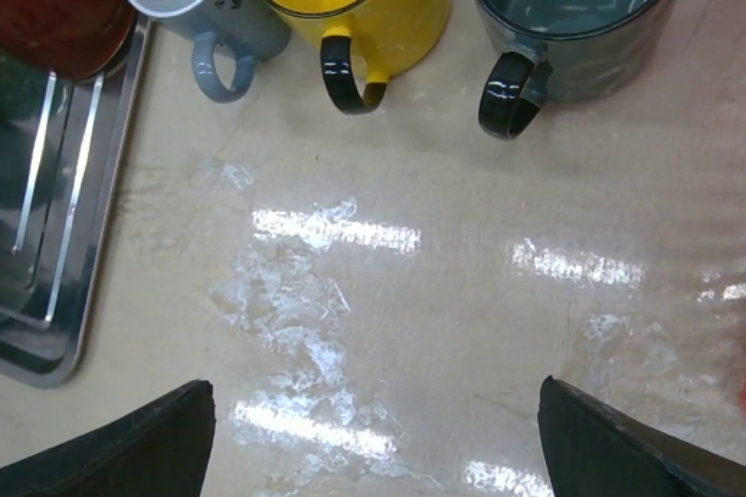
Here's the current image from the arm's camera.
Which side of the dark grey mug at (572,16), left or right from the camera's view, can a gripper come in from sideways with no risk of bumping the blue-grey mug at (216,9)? Right
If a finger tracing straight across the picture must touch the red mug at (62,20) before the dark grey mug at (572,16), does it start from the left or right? Left
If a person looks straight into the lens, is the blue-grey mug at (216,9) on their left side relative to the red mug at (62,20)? Yes
